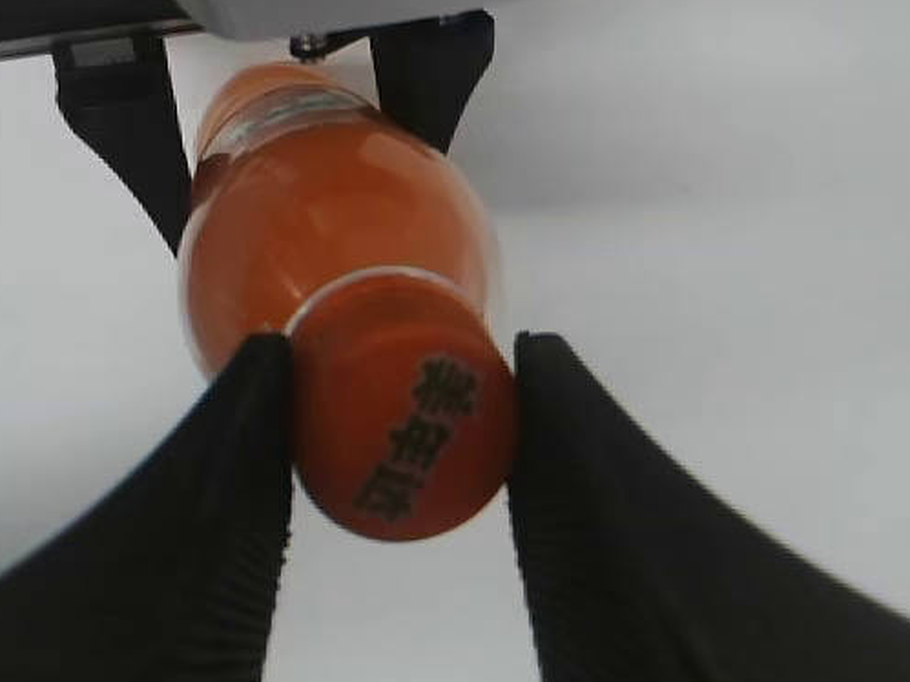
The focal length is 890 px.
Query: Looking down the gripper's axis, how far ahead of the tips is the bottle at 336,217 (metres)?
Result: It's 0.028 metres.
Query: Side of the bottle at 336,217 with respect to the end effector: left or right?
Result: Left, no doubt.
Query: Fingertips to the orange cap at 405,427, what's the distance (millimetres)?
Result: Roughly 16 millimetres.
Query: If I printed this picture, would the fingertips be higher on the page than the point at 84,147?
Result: No.
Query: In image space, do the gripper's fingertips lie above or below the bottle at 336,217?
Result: The gripper's fingertips appear below the bottle at 336,217 in the camera image.
